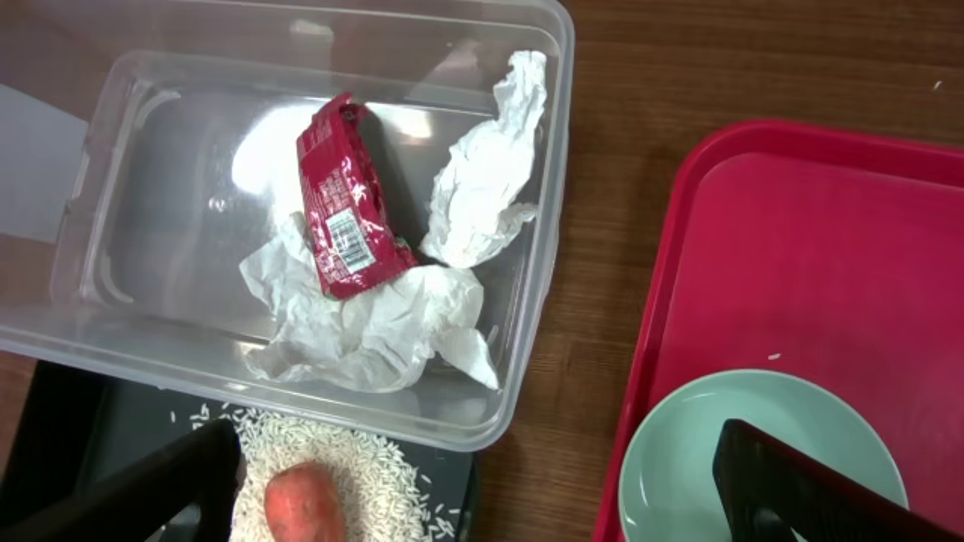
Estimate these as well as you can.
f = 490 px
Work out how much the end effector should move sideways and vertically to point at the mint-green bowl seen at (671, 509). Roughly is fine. Right: 4 in; down: 6 in.
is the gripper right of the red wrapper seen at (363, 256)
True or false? True.
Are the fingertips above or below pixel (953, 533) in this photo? Above.
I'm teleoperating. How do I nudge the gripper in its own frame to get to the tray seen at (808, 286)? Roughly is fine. Right: 7 in; down: 2 in; forward: 6 in.
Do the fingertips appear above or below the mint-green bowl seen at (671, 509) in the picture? Above.
